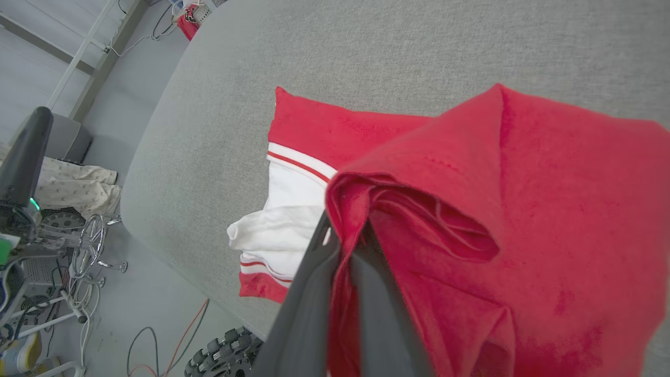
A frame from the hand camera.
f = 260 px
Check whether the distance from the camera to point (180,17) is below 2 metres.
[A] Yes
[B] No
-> [A] Yes
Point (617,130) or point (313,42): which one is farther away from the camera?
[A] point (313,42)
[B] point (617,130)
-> [A] point (313,42)
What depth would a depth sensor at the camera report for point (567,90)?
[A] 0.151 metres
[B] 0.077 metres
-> [A] 0.151 metres
